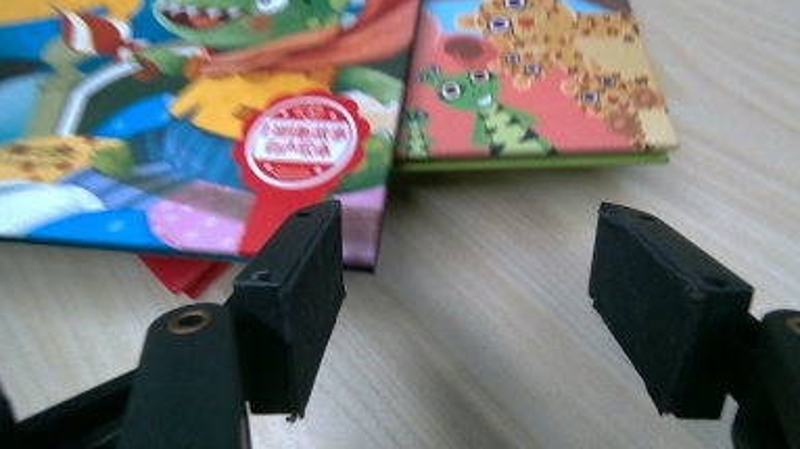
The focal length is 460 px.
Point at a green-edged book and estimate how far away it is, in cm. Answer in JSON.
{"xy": [535, 74], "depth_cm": 14.4}
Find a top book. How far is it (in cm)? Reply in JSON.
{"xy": [193, 105], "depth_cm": 13.6}
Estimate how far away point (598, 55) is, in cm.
14.7
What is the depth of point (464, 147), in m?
0.13
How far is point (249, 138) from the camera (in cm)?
13.0
